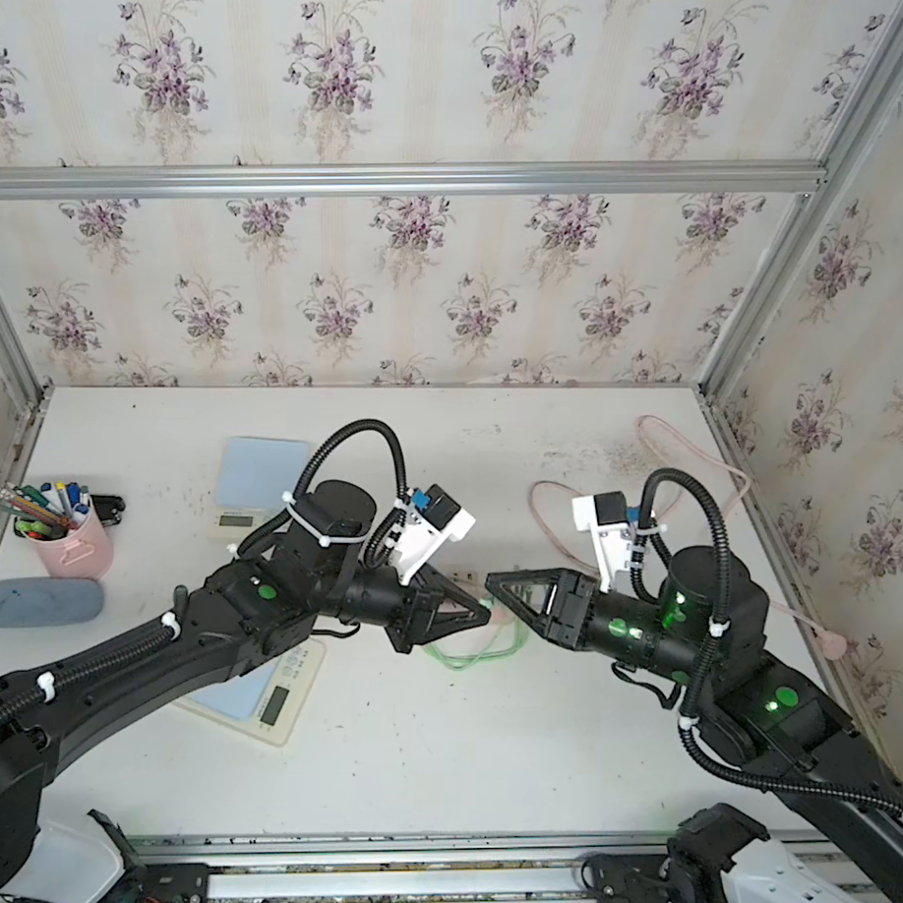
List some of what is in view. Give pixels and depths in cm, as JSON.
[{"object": "coloured pens", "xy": [47, 510], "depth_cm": 94.0}, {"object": "pink pen holder cup", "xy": [85, 551], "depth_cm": 92.4}, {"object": "aluminium enclosure frame", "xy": [817, 182], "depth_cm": 96.0}]
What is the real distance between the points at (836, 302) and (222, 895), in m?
1.071
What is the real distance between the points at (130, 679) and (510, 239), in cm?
83.9
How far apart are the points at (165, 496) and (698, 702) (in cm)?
77.4
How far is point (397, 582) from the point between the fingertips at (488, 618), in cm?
11.0
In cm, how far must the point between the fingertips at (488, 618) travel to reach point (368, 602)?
13.5
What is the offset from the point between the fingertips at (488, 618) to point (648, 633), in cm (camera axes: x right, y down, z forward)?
11.3, -1.1, -10.9
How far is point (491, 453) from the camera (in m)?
1.150
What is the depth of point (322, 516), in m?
0.585
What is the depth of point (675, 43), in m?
0.871
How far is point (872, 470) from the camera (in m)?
0.918
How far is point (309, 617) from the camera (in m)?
0.599
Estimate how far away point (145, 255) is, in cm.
106.8
